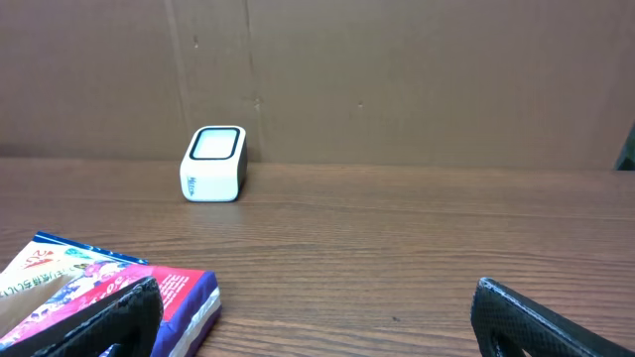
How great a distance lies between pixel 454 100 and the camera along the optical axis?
22.32 inches

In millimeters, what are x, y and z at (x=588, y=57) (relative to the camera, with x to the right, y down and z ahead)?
(443, -194, 516)

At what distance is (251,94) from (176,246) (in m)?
0.313

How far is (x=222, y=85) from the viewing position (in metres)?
0.597

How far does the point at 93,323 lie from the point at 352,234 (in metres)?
0.374

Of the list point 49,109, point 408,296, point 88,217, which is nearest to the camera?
point 408,296

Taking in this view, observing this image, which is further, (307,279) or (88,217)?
(88,217)

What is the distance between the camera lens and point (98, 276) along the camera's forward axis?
28.3 cm

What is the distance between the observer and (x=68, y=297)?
0.261 m

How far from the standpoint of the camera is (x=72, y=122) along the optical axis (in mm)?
658

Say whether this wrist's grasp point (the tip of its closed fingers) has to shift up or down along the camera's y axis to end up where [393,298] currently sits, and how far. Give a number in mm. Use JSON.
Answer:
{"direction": "down", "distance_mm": 89}

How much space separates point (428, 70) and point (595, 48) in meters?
0.258

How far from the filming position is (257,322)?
303 millimetres

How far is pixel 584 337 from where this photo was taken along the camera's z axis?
61 mm

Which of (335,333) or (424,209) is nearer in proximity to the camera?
(335,333)

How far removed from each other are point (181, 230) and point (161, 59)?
33.8 centimetres

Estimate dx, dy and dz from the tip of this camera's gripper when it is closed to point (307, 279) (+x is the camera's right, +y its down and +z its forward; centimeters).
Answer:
(-0.8, 7.7, 25.9)

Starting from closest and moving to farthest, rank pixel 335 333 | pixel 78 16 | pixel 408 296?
pixel 335 333 < pixel 408 296 < pixel 78 16

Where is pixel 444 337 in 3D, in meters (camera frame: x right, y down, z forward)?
(0.115, 0.143, 0.285)

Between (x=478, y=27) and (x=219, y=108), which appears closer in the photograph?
(x=478, y=27)

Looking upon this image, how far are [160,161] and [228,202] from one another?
0.259 meters

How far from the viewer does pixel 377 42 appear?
1.771 feet

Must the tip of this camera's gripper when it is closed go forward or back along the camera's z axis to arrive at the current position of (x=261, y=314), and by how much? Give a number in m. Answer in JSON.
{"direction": "forward", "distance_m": 0.217}

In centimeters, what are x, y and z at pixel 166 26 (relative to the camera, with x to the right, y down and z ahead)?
(-26.1, -26.5, 56.1)

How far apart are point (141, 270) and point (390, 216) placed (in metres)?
0.318

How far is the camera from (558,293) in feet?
1.079

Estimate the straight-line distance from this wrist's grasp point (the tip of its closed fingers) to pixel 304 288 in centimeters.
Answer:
26.1
